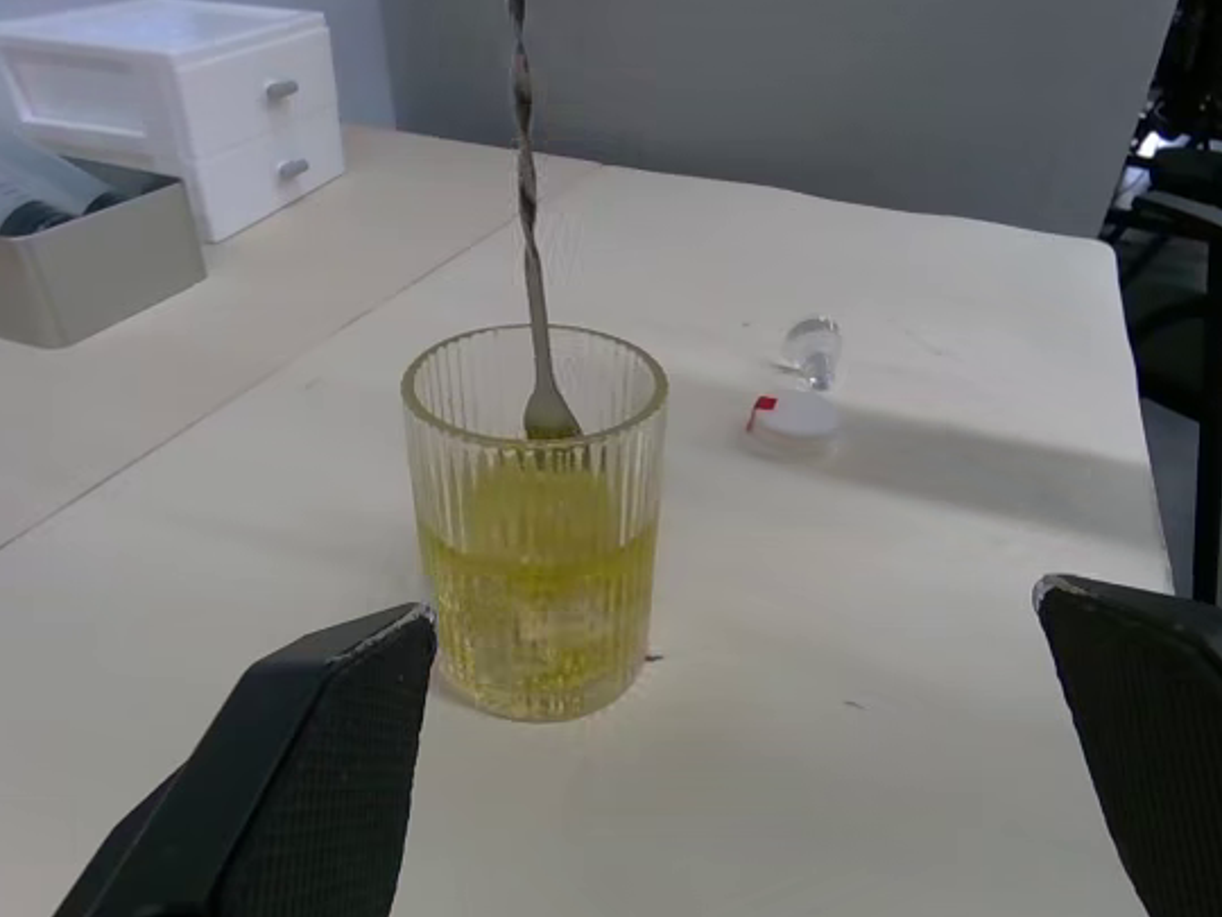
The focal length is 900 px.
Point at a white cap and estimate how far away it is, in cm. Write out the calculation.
Location: (795, 424)
Endpoints: (750, 418), (838, 426)
Size in the image = sqrt((838 - 750)^2 + (426 - 418)^2) = 88 px
Physical size: about 3.9 cm
Distance = focal length * physical size / size in the image = 900 * 3.9 / 88 = 39.9 cm
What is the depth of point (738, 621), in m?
0.301
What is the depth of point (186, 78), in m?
0.494
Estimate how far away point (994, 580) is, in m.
0.325
